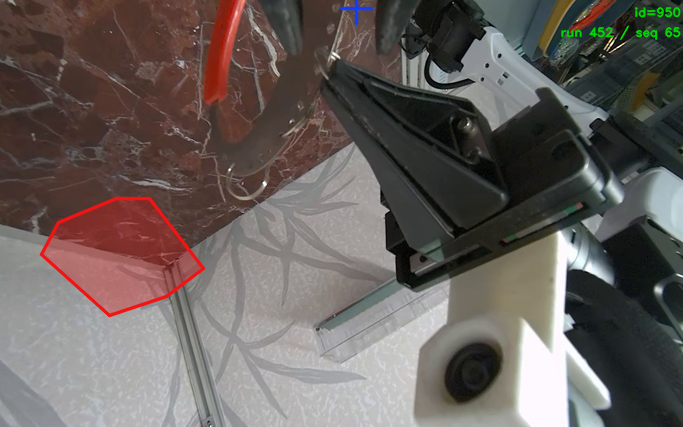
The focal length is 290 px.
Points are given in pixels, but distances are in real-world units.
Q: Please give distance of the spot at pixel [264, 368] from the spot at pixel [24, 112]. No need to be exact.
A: Just about 59 cm.
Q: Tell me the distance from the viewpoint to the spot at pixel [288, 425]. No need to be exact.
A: Close to 63 cm.
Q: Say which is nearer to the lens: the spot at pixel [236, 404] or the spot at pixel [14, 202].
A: It's the spot at pixel [14, 202].
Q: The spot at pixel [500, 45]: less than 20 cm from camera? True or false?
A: false
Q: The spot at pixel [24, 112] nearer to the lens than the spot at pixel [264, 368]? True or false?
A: true
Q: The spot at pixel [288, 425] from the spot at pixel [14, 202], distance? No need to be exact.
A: Straight line: 61 cm.
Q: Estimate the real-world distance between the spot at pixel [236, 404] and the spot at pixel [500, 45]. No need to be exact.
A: That's roughly 82 cm.
